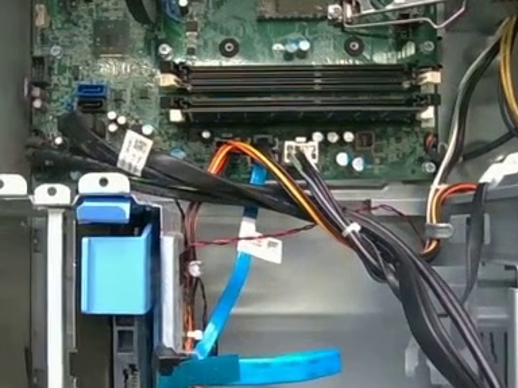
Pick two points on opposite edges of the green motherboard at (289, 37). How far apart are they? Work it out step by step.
Physical span ≈ 24.3 cm
Endpoints: (34, 37), (437, 37)
Span in the image = 437 − 34 = 403 px
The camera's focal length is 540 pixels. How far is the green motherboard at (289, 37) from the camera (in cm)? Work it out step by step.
Depth = focal length × physical span ÷ span in the image = 540 × 24.3 ÷ 403 = 32.6 cm
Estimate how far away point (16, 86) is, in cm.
30.2
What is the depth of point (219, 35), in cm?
32.3
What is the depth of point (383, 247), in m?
0.26
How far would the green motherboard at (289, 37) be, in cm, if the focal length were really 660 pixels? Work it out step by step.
Depth = focal length × physical span ÷ span in the image = 660 × 24.3 ÷ 403 = 39.8 cm
